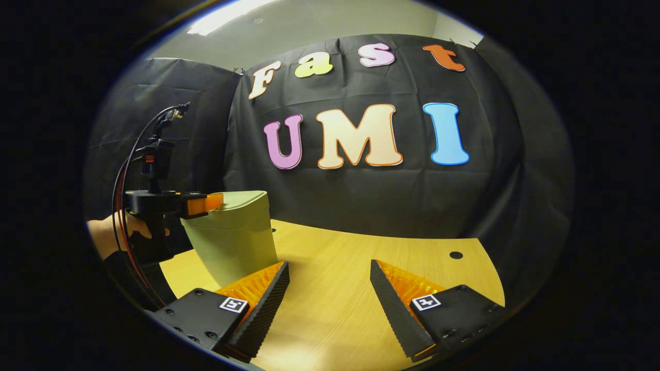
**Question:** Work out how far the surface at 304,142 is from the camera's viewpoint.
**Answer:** roughly 78.2 cm

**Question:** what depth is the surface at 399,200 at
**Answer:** roughly 64.6 cm

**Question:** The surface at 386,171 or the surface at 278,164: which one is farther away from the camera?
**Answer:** the surface at 278,164

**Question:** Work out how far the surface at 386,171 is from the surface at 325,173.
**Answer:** roughly 27.8 cm

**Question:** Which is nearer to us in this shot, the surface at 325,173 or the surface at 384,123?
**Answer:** the surface at 384,123

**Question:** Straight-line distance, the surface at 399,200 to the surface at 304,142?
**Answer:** roughly 53.6 cm

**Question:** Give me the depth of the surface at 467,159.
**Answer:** roughly 49.3 cm

